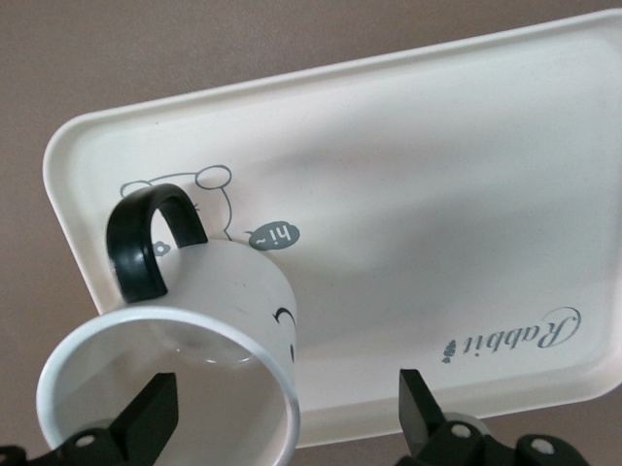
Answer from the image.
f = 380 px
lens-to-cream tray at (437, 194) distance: 0.198 metres
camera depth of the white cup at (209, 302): 0.135 metres
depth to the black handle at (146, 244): 0.133 metres
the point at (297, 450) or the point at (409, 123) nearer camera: The point at (409, 123)
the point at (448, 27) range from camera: 0.173 metres
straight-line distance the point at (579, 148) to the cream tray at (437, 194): 0.075 metres
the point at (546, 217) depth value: 0.203 metres
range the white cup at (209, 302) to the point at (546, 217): 0.181 metres
